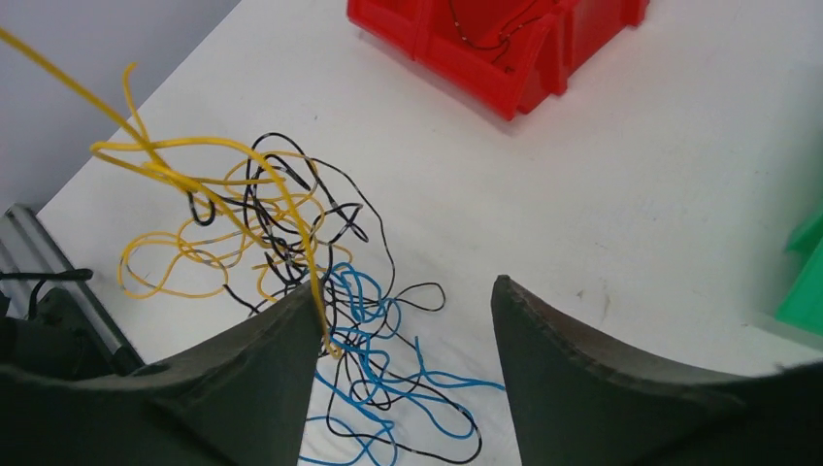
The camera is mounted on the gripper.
For alignment with the red plastic two-compartment bin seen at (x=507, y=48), the direction of travel is right.
The depth of the red plastic two-compartment bin is 0.375 metres.
